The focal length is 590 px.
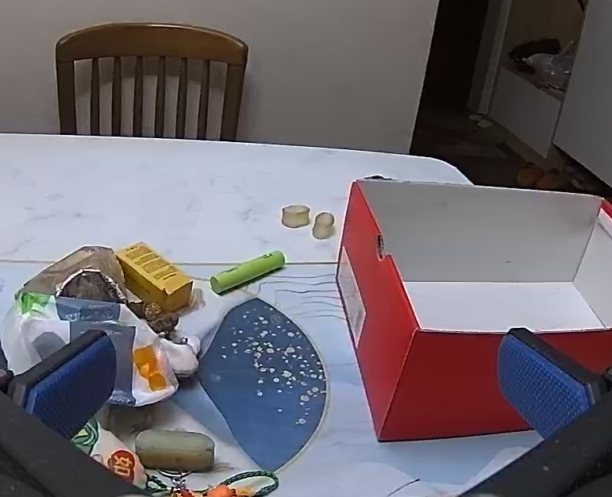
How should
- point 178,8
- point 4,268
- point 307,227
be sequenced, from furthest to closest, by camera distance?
point 178,8, point 307,227, point 4,268

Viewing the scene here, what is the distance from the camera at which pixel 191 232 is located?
0.631m

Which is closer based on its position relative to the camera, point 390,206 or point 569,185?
point 390,206

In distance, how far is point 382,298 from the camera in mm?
436

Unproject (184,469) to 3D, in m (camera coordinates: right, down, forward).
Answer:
(-0.080, 0.149, 0.373)

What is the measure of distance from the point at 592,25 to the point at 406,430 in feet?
8.677

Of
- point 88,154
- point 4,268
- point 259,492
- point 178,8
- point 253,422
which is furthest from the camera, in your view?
point 178,8

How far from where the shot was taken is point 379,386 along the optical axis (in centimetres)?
42.7

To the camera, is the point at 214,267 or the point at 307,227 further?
the point at 307,227

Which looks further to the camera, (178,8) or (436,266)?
(178,8)

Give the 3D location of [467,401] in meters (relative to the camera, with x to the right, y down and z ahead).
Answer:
(0.114, 0.111, 0.406)

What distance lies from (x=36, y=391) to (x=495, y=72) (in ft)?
11.513

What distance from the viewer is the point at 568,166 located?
2.789 metres

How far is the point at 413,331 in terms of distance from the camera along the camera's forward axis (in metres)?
0.365

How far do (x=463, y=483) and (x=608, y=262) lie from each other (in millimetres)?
310

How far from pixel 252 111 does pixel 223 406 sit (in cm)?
120.9

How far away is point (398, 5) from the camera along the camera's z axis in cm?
146.9

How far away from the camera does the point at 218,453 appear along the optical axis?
0.396m

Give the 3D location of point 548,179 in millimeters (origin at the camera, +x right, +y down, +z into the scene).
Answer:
(1193, -321, 2741)

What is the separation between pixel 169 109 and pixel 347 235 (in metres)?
1.015

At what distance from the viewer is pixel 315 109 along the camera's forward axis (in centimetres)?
158.0

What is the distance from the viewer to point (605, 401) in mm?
86

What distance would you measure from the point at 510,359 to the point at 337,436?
0.312m
